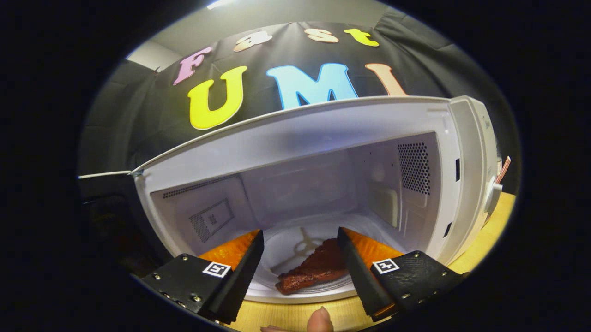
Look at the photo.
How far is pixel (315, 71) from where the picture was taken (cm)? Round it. 49 centimetres.
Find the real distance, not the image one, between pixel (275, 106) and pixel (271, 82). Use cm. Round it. 14 centimetres.
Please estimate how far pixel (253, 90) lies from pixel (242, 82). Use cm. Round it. 9 centimetres.
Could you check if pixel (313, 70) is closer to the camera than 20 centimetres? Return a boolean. False
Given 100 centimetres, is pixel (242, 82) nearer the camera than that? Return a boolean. True
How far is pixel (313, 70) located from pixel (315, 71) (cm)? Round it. 1 centimetre.
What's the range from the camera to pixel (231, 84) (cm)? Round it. 49 centimetres.
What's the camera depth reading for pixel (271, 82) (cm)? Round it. 49 centimetres.
